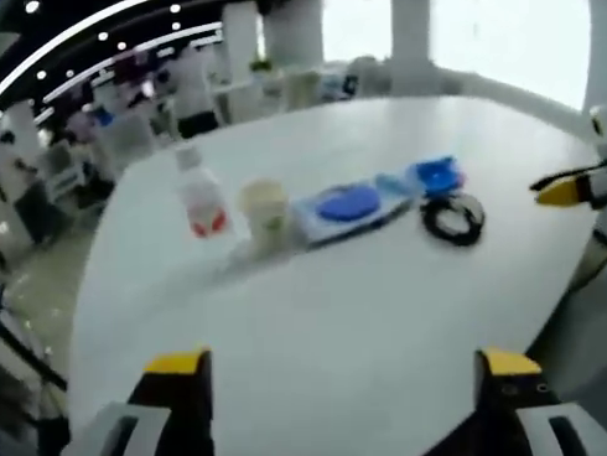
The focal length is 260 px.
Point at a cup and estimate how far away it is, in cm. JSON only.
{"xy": [263, 198], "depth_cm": 33.0}
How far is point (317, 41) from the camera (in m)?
3.609
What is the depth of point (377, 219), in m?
0.408
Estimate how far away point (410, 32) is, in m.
2.174
